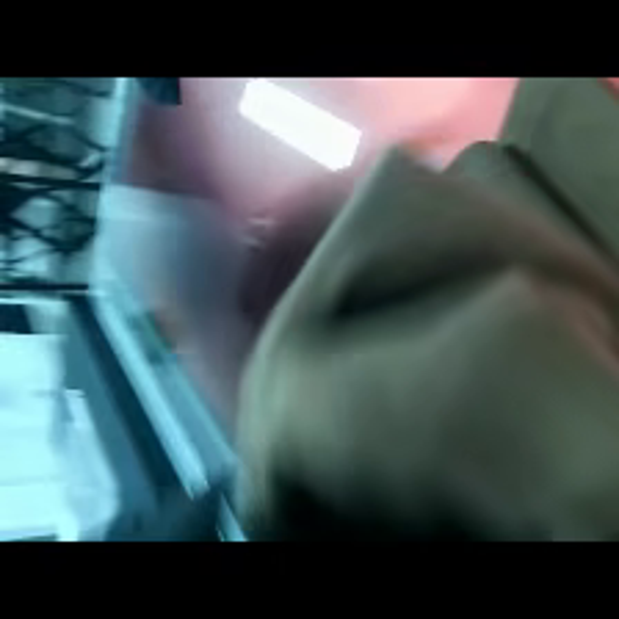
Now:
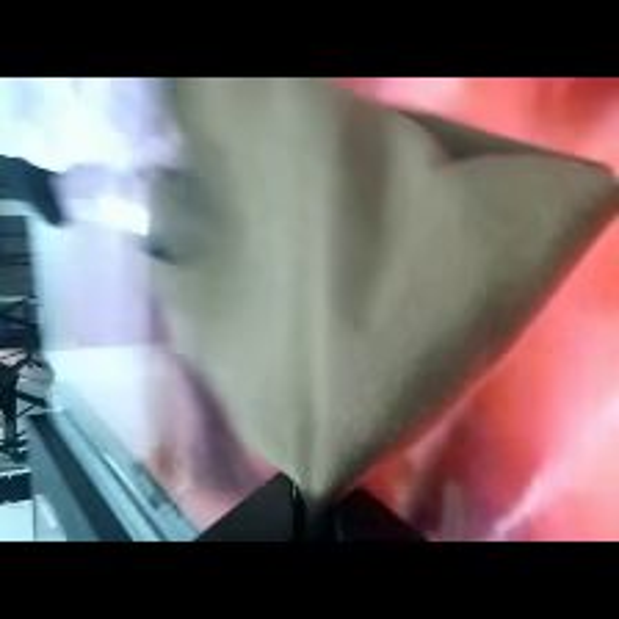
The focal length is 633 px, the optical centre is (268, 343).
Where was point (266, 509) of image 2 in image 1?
on the gripper
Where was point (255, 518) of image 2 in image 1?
on the gripper
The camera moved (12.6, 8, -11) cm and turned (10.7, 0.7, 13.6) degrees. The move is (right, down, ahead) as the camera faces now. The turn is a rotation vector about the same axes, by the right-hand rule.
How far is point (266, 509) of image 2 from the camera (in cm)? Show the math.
In image 1: it moves with the camera, so can't triangulate
Depth by eye ≈ 15.5 cm
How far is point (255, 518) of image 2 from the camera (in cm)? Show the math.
In image 1: it moves with the camera, so can't triangulate
Depth by eye ≈ 14.8 cm
